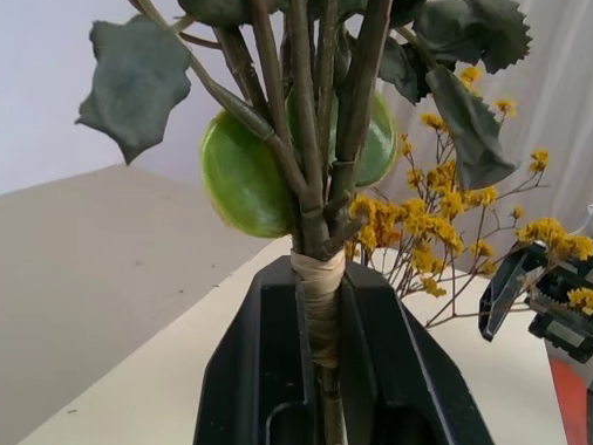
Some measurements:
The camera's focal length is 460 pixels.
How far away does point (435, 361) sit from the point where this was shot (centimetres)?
It's about 6.8 cm away.
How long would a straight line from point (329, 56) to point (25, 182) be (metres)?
Close to 0.740 m.
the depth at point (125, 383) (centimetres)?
The camera is 37.9 cm from point (125, 383).
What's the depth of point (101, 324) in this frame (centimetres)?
It's about 44.4 cm away.
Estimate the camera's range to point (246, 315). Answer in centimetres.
That's 7.8 cm.
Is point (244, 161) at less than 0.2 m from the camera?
Yes
